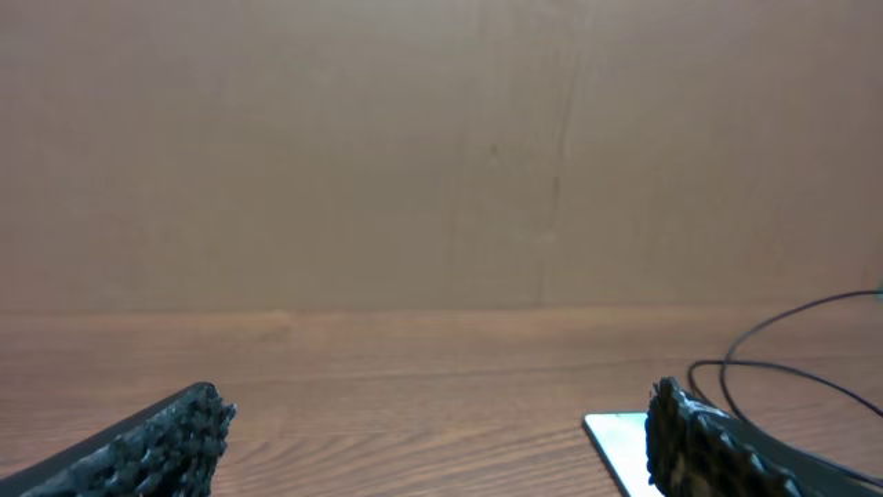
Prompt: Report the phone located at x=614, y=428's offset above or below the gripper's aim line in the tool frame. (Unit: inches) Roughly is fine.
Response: In the tool frame, the vertical correction needed to align with the phone located at x=614, y=428 is 11 inches down.

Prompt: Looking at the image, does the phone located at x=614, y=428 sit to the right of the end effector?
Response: yes

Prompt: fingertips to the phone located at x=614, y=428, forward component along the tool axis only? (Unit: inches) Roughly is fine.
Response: In the pointing direction, the distance still to close between the jaws and the phone located at x=614, y=428 is 10 inches.

